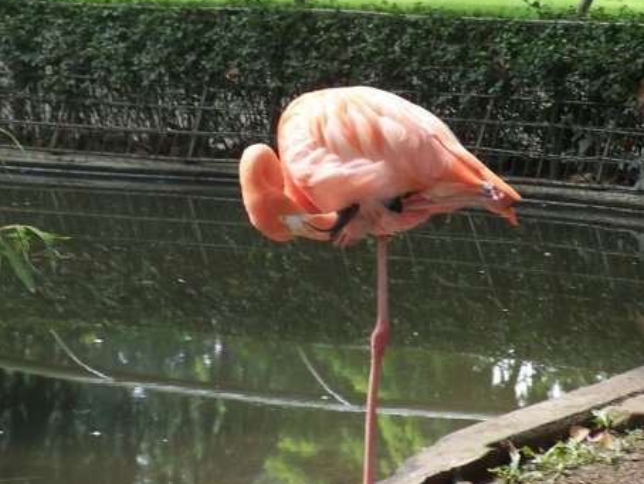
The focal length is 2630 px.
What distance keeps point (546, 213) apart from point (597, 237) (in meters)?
1.45

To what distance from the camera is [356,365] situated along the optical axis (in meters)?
12.2

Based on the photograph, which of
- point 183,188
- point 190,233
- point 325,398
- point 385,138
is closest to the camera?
point 385,138

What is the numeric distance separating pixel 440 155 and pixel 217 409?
3065mm

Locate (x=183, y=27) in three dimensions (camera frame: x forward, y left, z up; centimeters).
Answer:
(2225, 117, 181)

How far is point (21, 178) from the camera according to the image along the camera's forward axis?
21.2m

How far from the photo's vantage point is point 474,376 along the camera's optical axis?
11.8 m

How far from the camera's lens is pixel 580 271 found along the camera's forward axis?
15553 mm

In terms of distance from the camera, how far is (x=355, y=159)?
813cm

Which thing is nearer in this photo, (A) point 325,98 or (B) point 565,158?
(A) point 325,98

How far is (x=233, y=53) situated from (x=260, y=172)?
13.7m

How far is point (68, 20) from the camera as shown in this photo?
2309 cm

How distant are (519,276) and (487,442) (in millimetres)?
6473

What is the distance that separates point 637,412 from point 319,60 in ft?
40.9

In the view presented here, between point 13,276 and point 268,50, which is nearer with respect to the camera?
point 13,276

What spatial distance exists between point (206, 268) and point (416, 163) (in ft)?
24.6

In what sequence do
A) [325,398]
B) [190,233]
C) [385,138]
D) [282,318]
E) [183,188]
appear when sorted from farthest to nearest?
[183,188], [190,233], [282,318], [325,398], [385,138]

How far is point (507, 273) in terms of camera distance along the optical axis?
1548 centimetres

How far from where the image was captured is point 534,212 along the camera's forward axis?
18.8m

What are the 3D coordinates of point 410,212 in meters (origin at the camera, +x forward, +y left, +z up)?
(8.40, -0.28, 0.10)

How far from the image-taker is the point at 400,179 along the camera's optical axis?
8.14 meters

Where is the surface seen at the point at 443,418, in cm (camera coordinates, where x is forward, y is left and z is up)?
(1072, -49, -72)

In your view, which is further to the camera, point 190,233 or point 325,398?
point 190,233
